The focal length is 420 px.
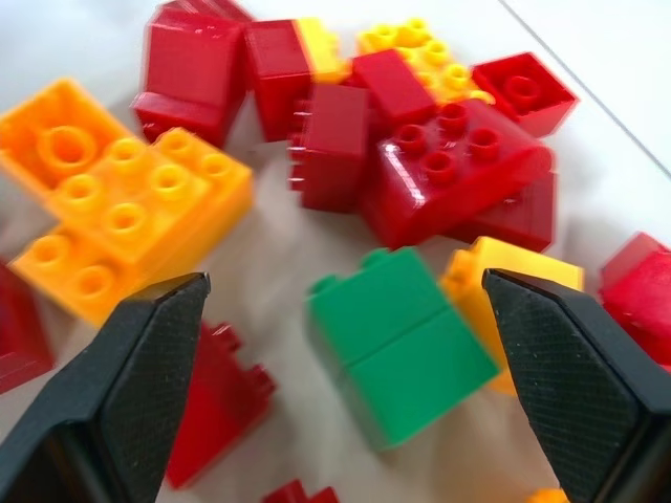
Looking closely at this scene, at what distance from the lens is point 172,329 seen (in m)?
0.08

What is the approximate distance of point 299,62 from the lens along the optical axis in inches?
5.27

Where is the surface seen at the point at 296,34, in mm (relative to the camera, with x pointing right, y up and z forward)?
(-11, 74, 141)

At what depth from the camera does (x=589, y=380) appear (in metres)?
0.07

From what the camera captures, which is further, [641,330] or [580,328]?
[641,330]

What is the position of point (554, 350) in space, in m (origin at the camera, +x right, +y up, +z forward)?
(0.041, -0.018, 0.074)

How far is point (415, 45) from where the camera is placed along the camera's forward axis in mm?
163

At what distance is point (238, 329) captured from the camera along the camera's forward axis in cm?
11.9

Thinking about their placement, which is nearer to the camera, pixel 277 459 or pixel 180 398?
pixel 180 398

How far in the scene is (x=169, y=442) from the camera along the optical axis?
74 mm

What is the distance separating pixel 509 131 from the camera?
126 millimetres

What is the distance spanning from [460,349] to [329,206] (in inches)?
2.49

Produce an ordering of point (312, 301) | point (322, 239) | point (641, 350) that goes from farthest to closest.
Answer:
point (322, 239)
point (312, 301)
point (641, 350)

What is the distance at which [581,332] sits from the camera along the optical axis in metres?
0.07

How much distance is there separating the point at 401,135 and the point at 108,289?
3.55 inches

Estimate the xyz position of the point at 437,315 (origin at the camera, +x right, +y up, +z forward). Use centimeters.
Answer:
(2.7, -1.6, 10.3)

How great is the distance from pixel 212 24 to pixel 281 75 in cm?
2.9

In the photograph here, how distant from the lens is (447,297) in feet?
0.35

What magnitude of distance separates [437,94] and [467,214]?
48 mm

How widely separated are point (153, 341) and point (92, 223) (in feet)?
0.15

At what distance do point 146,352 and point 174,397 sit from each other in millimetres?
15

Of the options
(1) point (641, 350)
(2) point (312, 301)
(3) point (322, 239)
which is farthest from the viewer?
(3) point (322, 239)

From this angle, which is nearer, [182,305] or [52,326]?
[182,305]
